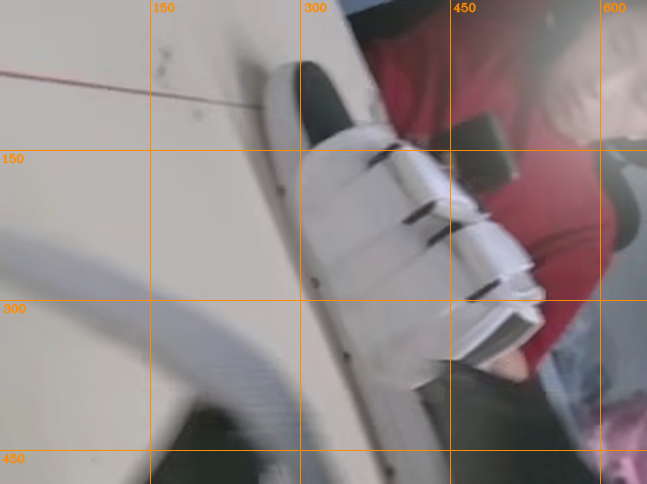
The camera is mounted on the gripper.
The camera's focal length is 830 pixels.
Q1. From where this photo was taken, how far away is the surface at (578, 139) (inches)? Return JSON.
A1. {"estimate_in": 43.5}

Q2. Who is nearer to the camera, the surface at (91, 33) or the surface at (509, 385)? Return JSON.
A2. {"estimate": "surface at (509, 385)"}

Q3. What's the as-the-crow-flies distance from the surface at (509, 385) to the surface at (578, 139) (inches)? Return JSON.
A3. {"estimate_in": 42.1}

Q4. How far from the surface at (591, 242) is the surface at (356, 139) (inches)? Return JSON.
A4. {"estimate_in": 33.1}

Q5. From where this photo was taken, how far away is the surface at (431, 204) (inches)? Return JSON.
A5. {"estimate_in": 13.1}

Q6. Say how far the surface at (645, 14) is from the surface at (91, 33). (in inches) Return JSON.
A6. {"estimate_in": 37.1}

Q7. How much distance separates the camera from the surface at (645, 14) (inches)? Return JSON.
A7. {"estimate_in": 41.3}

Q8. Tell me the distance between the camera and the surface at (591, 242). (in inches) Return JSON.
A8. {"estimate_in": 43.7}

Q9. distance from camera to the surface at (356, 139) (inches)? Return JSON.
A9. {"estimate_in": 13.4}

